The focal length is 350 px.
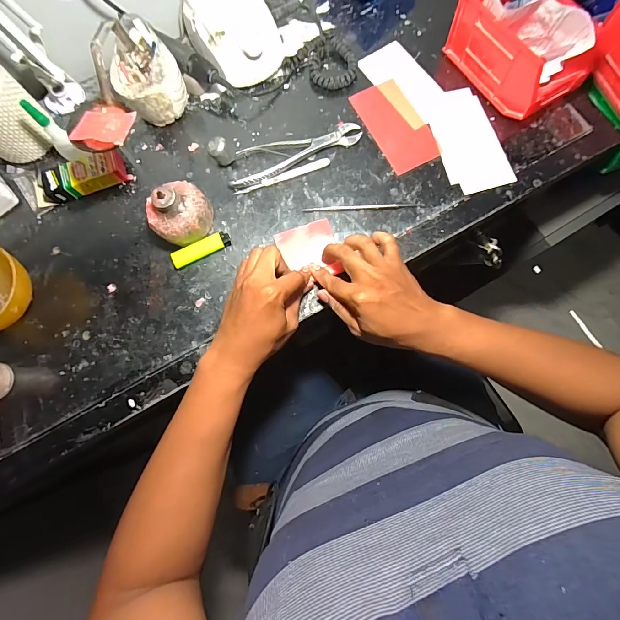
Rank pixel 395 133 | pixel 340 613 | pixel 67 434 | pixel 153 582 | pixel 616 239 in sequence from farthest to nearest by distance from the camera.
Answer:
pixel 616 239, pixel 395 133, pixel 67 434, pixel 153 582, pixel 340 613

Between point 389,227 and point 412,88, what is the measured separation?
0.720ft

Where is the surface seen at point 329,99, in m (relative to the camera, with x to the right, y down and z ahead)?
(0.029, -0.311, 0.495)

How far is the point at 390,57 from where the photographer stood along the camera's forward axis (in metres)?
0.495

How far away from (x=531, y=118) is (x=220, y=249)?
46.2cm

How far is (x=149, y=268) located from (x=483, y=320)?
0.414 meters

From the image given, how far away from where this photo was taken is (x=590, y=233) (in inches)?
44.97

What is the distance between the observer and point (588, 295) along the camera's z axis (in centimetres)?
117.1

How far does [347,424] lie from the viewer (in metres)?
0.431

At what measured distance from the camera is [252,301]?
14.83 inches

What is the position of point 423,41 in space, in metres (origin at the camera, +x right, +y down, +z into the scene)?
(0.172, -0.409, 0.502)

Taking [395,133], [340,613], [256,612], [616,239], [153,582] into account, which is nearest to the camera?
[340,613]

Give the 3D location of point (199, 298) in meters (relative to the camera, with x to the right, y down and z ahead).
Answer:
(-0.140, -0.018, 0.454)

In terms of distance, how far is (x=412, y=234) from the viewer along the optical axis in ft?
1.495

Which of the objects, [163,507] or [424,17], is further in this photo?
[424,17]

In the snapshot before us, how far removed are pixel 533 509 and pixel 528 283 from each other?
1228 millimetres

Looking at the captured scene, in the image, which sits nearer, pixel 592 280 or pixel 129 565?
pixel 129 565

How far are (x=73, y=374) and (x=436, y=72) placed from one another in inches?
25.32

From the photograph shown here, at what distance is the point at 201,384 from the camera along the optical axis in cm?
37.8

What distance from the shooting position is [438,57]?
0.495 meters

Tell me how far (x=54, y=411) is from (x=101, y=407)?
0.176ft

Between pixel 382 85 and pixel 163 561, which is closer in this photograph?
pixel 163 561

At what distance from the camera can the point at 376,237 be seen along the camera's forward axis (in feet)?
1.304
